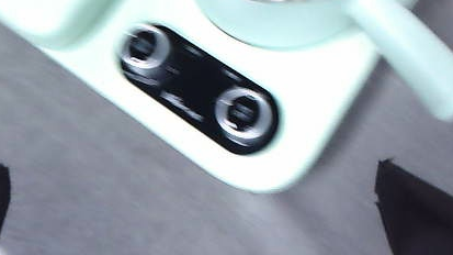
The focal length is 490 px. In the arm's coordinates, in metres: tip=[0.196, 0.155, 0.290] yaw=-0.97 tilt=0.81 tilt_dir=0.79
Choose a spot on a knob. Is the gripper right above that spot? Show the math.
Knob: at (242, 110)
Going straight down, the gripper lands at: (260, 248)
Error right in the picture ≈ -0.003 m
Error up in the picture ≈ 0.081 m
Picture right, in the arm's axes = (cos(yaw), sin(yaw)) = (cos(-0.97), sin(-0.97)) = (0.565, -0.825)
Picture up, in the arm's axes = (-sin(yaw), cos(yaw)) = (0.825, 0.565)
Move = error right · picture right + error up · picture up = -0.003 · (0.565, -0.825) + 0.081 · (0.825, 0.565) = (0.065, 0.048) m
New position = tip + move = (0.196, 0.155) + (0.065, 0.048) = (0.261, 0.203) m
Distance to move = √(0.065² + 0.048²) = 0.081 m
Lined up (within 0.02 m)? 0.081 ≥ 0.02, so no
